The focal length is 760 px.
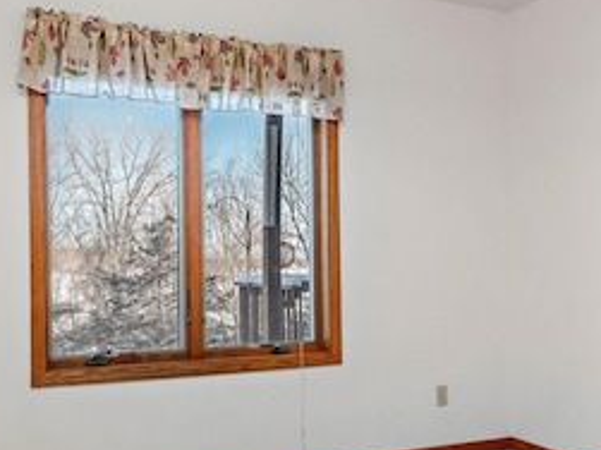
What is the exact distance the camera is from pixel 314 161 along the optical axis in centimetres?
411

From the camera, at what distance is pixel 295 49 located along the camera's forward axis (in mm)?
3919

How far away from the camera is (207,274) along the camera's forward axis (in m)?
3.85

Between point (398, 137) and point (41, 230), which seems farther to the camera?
point (398, 137)

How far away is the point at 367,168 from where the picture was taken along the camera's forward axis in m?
4.14

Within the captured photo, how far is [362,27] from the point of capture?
4.17 meters

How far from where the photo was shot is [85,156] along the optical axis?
3.64 metres

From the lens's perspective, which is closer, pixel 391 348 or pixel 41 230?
pixel 41 230

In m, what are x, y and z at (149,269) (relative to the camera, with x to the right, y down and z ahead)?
(-0.72, 0.22, 3.74)

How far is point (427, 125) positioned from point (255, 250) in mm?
1227

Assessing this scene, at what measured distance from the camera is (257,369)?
3.82 meters

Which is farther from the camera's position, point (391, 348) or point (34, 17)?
point (391, 348)

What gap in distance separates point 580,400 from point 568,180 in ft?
3.86

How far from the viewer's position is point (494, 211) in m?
4.48

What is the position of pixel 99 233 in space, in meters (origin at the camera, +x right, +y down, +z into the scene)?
(-0.93, 0.05, 3.64)

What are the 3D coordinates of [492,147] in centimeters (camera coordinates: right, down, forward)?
(115, -46, 450)

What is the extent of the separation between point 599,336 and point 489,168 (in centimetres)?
120

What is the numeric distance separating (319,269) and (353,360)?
1.70 ft

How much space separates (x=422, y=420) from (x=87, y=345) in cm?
185

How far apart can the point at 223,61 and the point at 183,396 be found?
1.62m

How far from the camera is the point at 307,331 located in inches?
159
